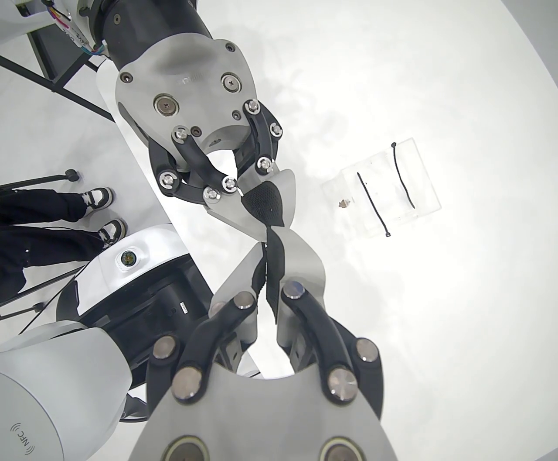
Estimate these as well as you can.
Operator: What distance separates the surface at (333, 189) from the camera?
a: 30.1 cm b: 133.5 cm c: 63.4 cm d: 14.3 cm
Robot: a: 30.1 cm
Operator: So how far away from us is the surface at (256, 162) in this picture?
a: 19.5 cm b: 12.3 cm
Robot: b: 12.3 cm
Operator: Next, the distance between the surface at (256, 162) and the surface at (134, 84).
a: 58.6 cm b: 28.8 cm c: 7.0 cm d: 14.2 cm
Robot: c: 7.0 cm
Operator: Need the farther of the surface at (134, 84) and the surface at (450, 204) from the camera.
a: the surface at (134, 84) b: the surface at (450, 204)
Robot: b: the surface at (450, 204)
